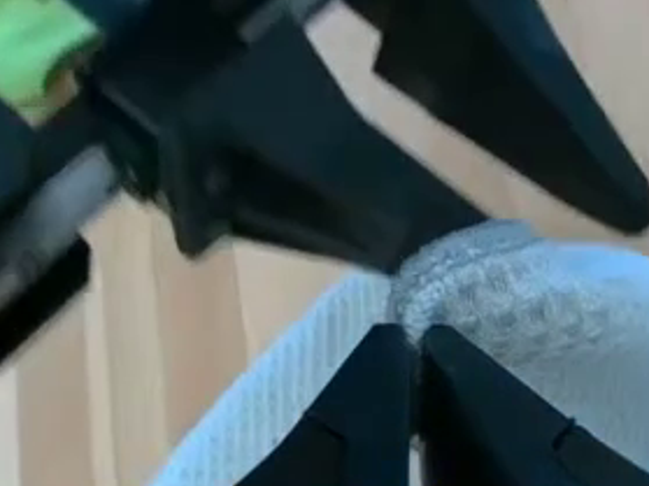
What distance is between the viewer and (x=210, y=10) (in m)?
0.133

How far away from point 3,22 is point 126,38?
1.335 feet

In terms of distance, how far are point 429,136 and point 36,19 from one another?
269 millimetres

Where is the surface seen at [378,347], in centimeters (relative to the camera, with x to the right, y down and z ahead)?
(0.7, 1.3, 9.4)

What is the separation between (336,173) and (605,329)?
5.9 cm

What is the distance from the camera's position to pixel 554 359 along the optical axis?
0.441 feet

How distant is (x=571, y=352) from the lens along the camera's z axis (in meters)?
0.136

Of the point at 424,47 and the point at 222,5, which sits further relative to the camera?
the point at 424,47

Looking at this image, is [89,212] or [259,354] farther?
[259,354]

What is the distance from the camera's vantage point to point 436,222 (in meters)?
0.134

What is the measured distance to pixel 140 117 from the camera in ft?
0.398

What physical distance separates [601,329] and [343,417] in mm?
81

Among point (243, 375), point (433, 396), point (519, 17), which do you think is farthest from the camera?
point (243, 375)

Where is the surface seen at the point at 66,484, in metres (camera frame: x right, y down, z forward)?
(-0.132, 0.124, 0.392)

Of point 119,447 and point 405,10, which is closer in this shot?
point 405,10

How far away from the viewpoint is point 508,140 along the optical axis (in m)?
0.160

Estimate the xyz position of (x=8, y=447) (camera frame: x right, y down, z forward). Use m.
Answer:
(-0.170, 0.110, 0.411)

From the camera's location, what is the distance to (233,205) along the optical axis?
0.146 m

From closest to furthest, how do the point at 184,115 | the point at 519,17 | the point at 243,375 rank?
the point at 184,115
the point at 519,17
the point at 243,375

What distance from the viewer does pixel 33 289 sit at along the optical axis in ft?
0.443

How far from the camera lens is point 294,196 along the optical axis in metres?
0.150

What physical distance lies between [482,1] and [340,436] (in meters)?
0.101

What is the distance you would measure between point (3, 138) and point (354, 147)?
2.22 inches
